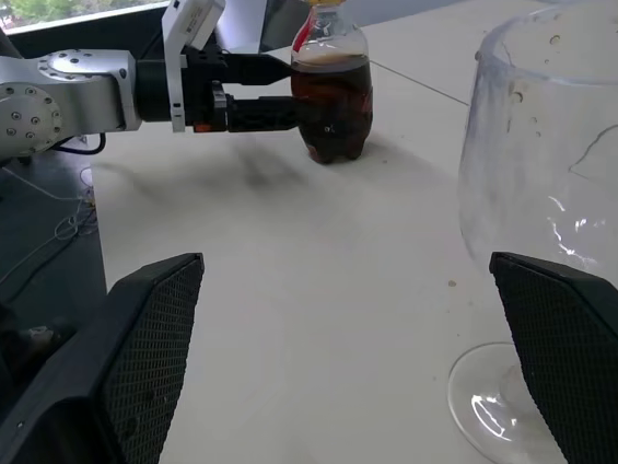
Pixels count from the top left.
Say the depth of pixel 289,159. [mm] 410 mm
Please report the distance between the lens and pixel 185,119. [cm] 34.8 cm
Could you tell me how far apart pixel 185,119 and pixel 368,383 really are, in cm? 24.9 cm
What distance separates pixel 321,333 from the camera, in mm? 248 mm
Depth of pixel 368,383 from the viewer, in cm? 22.0 cm
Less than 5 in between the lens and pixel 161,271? yes
